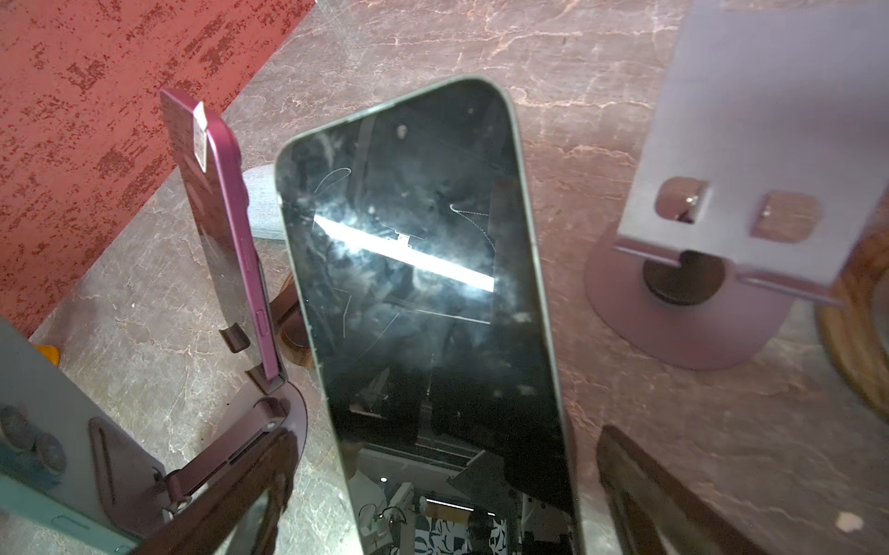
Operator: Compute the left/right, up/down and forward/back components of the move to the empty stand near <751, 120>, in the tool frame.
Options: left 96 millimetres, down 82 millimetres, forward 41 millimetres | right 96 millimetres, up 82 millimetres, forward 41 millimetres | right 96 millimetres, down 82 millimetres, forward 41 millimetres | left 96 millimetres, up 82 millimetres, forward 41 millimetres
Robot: right 96 millimetres, up 82 millimetres, forward 41 millimetres
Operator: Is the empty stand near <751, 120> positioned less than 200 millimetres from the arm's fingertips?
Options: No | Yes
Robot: Yes
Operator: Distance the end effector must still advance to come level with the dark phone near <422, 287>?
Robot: 10 millimetres
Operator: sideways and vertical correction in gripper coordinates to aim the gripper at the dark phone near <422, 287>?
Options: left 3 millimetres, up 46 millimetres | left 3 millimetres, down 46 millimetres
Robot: left 3 millimetres, up 46 millimetres
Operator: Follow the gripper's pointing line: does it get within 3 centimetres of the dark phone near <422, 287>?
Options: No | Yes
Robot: No
